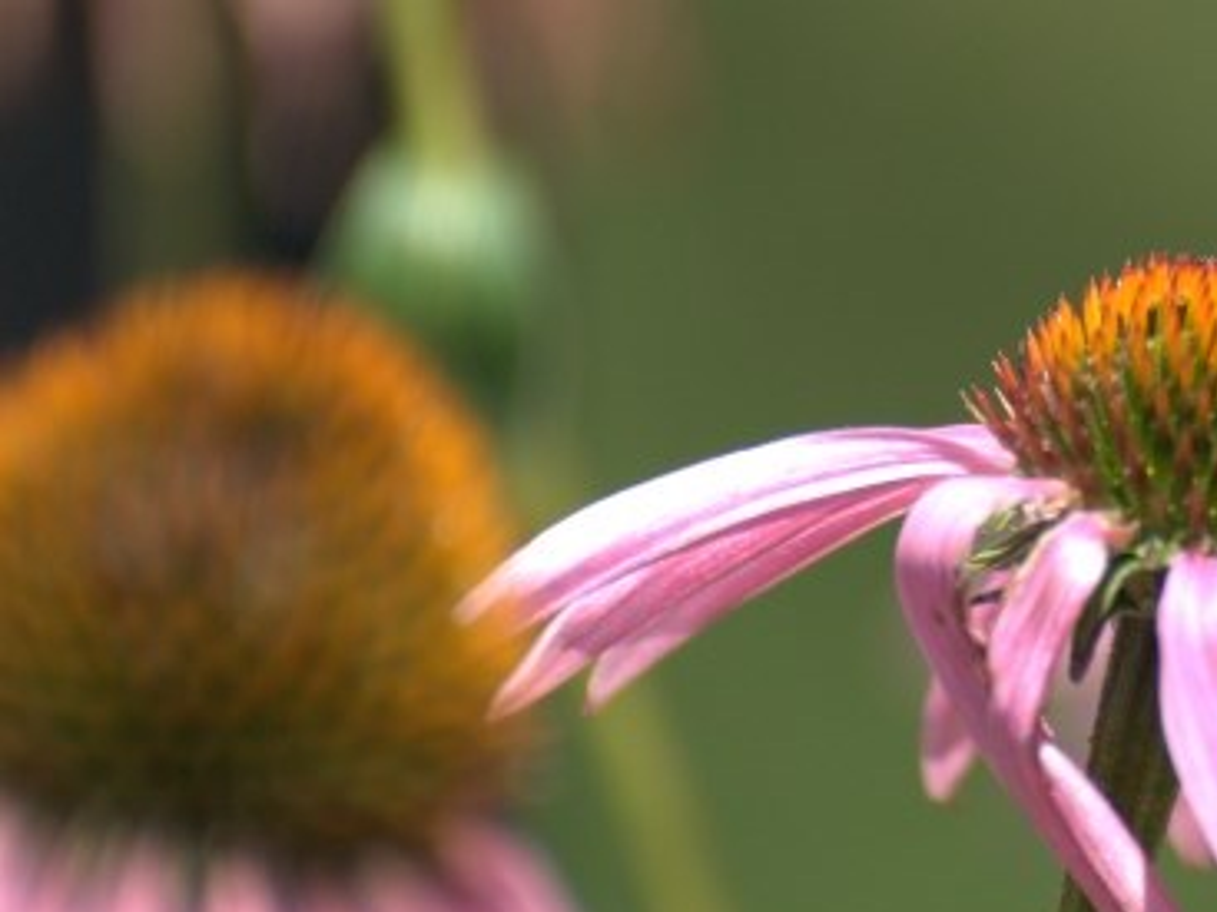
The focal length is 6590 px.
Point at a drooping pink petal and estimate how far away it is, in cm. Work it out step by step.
Location: (721, 505)
Endpoints: (462, 605), (986, 432)
Span in pixels = √((986 − 462)² + (605 − 432)²) = 552 px
Actual span ≈ 3.2 cm
Depth = focal length × actual span ÷ span in pixels = 6590 × 3.2 ÷ 552 = 38.2 cm
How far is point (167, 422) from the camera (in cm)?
59.6
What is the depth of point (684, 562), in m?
0.39
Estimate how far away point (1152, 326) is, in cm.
41.8
